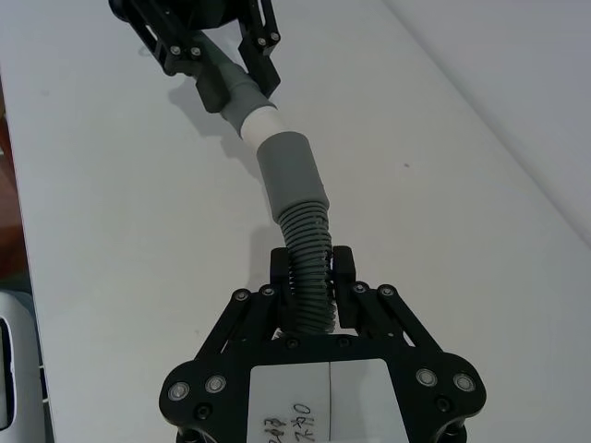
the camera and the ribbed hose near <309, 268> less than 7 centimetres apart?
Nope
the camera and the point at <85, 48> less than 10 centimetres apart?
Nope
the camera and the point at <326, 384> less than 17 centimetres apart?
Yep
the camera and the point at <314, 208> less than 10 centimetres apart?
Nope
the camera and the point at <427, 77> less than 70 centimetres apart?
Yep
the camera and the point at <573, 405> less than 10 centimetres apart?
Nope
